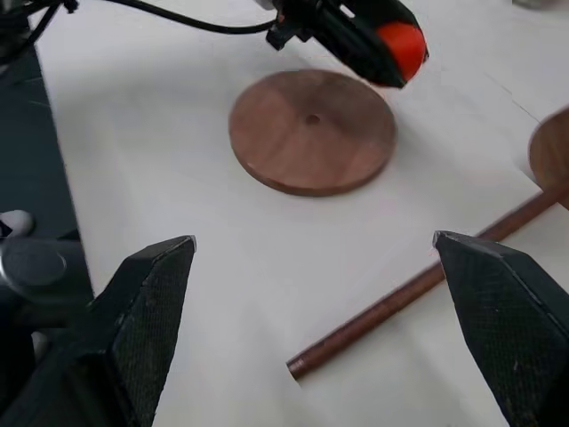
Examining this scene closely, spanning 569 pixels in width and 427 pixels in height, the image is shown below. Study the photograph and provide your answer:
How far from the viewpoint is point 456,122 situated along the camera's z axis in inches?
12.23

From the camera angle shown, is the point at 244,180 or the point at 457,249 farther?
the point at 244,180

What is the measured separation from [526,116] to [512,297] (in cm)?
32.5

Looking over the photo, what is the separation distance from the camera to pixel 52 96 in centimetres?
32.5

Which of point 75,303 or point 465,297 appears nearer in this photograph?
point 465,297

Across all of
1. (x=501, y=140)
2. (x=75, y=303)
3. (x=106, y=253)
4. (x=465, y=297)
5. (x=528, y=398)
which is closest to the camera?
(x=528, y=398)

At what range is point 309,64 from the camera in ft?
1.133

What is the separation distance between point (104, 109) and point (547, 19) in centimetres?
49.5

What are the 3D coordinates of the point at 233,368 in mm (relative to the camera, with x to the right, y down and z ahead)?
(-27, 90, 203)

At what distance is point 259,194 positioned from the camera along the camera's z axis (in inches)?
10.53

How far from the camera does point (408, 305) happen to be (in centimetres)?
20.4

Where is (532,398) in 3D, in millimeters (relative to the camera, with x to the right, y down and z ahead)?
(46, 34, 64)

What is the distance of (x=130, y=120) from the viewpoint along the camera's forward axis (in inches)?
12.06

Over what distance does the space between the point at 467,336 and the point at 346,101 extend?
25.5 cm

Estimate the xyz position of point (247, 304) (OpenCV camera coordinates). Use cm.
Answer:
(-2.1, 5.8, 22.3)

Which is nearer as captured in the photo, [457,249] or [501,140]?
[457,249]

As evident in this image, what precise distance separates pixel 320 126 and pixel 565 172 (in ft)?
0.598

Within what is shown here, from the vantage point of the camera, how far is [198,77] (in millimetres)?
334

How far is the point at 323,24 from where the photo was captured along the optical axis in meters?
0.210

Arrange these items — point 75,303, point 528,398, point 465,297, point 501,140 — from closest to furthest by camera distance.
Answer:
point 528,398 < point 465,297 < point 501,140 < point 75,303

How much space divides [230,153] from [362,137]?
108 mm

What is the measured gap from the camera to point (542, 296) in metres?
0.064

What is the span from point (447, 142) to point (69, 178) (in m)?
0.313
